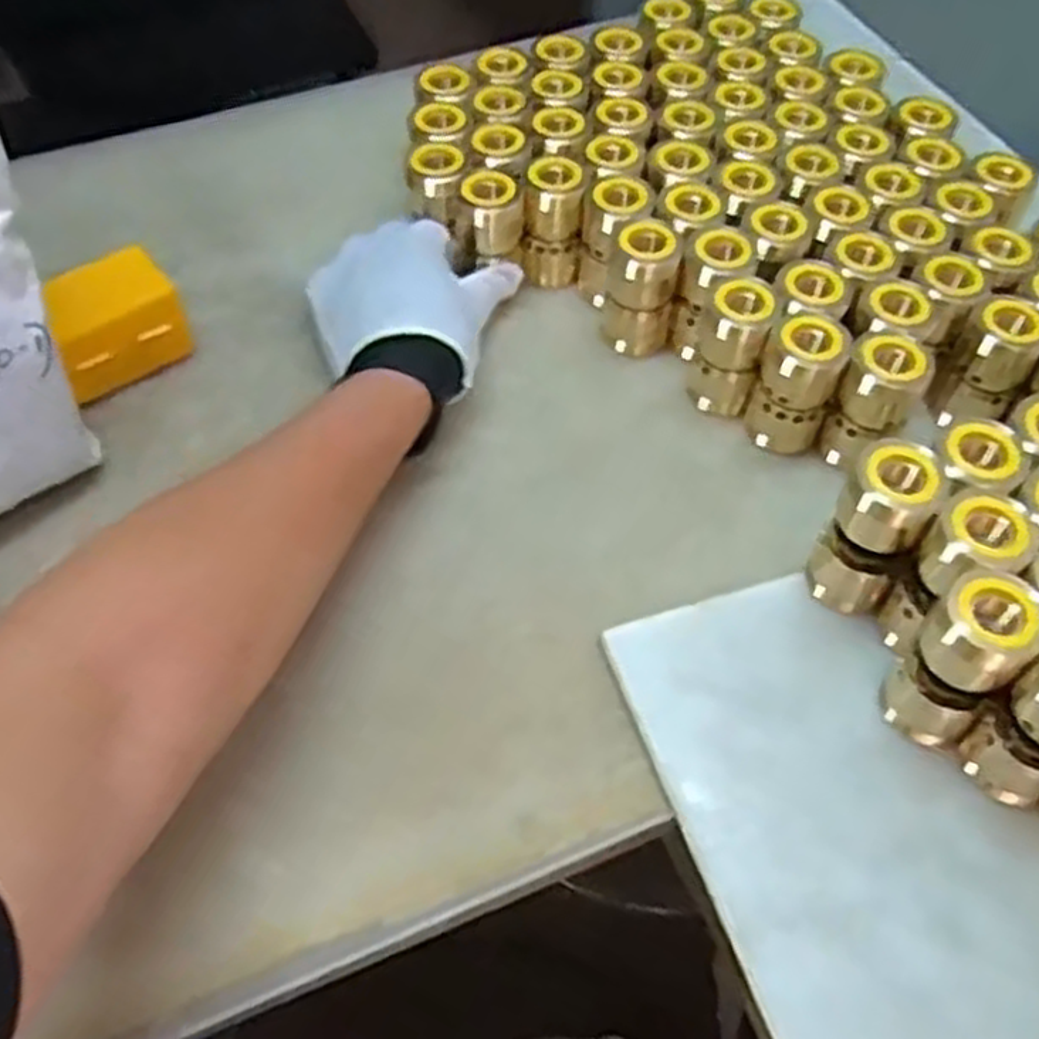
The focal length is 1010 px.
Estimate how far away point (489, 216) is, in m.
0.59
